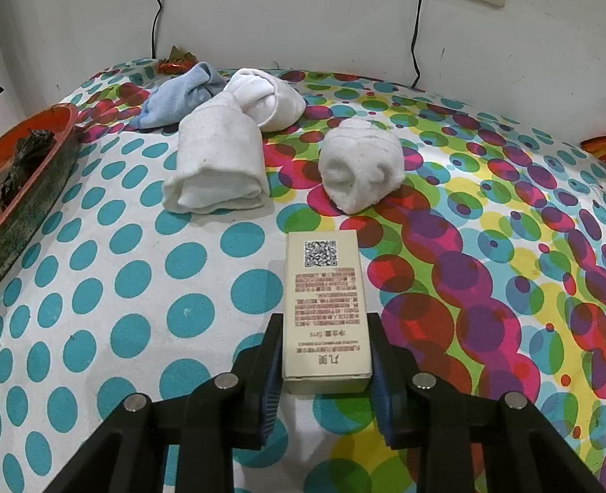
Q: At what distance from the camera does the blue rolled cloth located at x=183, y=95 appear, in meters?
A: The blue rolled cloth located at x=183, y=95 is at a depth of 0.221 m.
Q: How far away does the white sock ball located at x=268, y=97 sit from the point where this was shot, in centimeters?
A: In this image, the depth of the white sock ball located at x=268, y=97 is roughly 20.5 cm.
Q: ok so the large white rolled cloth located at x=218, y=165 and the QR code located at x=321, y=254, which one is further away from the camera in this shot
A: Of the large white rolled cloth located at x=218, y=165 and the QR code located at x=321, y=254, the one with the larger depth is the large white rolled cloth.
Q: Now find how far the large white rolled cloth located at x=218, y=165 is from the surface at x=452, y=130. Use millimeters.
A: The surface at x=452, y=130 and the large white rolled cloth located at x=218, y=165 are 198 mm apart.
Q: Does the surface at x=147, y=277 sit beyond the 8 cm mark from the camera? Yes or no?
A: Yes.
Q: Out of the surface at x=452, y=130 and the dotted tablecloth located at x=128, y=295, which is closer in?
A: Weighing the surface at x=452, y=130 against the dotted tablecloth located at x=128, y=295 for camera distance, the nearer is the dotted tablecloth located at x=128, y=295.
